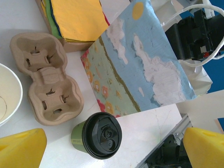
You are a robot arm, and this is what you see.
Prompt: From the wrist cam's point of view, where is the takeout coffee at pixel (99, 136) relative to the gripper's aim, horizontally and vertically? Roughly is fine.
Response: Left 3 cm, down 12 cm

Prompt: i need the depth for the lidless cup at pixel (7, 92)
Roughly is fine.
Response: 22 cm

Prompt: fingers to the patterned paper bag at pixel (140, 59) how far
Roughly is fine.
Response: 20 cm

